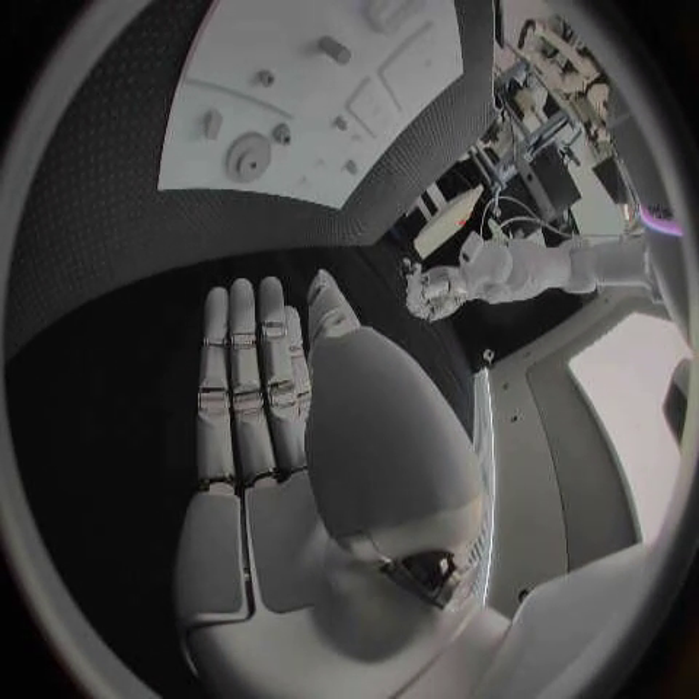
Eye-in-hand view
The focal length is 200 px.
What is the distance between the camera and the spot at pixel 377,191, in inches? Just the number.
18.8
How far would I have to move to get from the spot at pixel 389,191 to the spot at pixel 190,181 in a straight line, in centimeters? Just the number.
52.1
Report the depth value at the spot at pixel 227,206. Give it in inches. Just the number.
9.2
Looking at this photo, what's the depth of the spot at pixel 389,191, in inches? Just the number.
19.9
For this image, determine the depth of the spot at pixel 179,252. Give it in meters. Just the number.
0.227
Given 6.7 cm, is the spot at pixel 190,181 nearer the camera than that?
No
